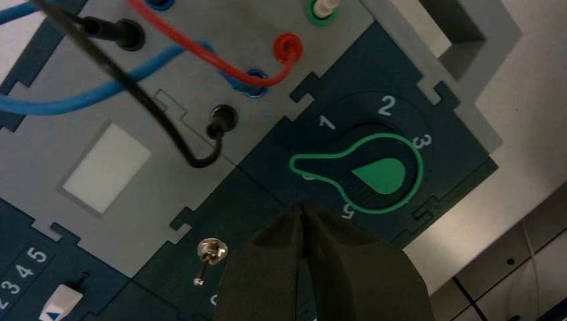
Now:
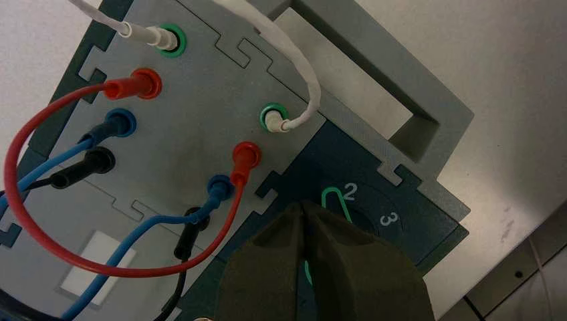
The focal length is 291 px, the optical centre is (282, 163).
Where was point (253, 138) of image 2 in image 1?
[297, 30]
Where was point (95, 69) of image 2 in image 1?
out of view
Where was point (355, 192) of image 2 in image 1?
[392, 106]
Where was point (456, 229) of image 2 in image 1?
[486, 162]
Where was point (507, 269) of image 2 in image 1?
[500, 255]
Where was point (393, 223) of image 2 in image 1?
[425, 146]
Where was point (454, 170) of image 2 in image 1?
hidden
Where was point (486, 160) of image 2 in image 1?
[503, 124]
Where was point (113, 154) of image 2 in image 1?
[144, 32]
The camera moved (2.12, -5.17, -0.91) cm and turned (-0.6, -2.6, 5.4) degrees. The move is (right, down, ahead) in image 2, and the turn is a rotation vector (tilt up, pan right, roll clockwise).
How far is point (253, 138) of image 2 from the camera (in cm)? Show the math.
In image 1: (297, 30)
Lens distortion: small
Corrected for the turn = (297, 30) rotated by (0.6, 2.6, -5.4) degrees = (298, 25)
Disparity in y = 25 − 138 = -113 px
Pixels from centre = 25 − 163 = -138 px
Depth = (focal length × move down − pixels from centre × move ahead) / disparity = (291 × (-5.17) − (-138) × (-0.91)) / (-113) = (-1504.47 − 125.58) / (-113) = -1630.05 / (-113) = 14.4 cm
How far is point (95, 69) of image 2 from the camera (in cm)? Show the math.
In image 1: out of view, so can't triangulate
Depth by eye ≈ 13.1 cm
